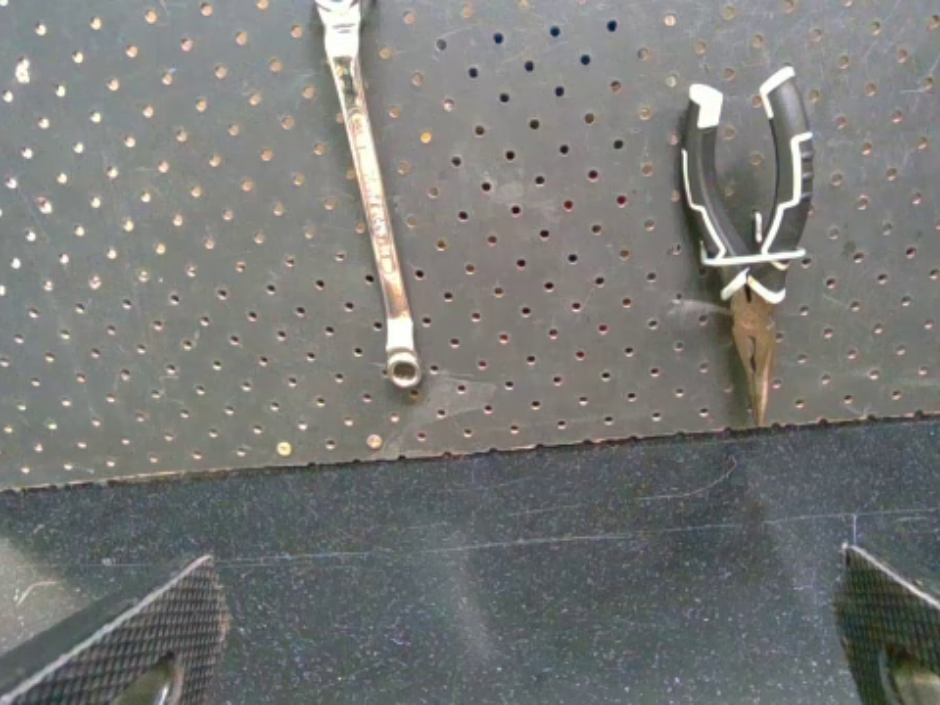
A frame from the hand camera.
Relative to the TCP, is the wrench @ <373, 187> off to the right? nope
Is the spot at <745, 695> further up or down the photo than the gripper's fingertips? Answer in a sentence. The spot at <745, 695> is further down in the photo.
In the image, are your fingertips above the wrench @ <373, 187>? Nope.
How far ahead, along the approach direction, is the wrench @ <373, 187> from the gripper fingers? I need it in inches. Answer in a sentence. Along the tool axis, the wrench @ <373, 187> sits beyond the tool tip by 8.9in.
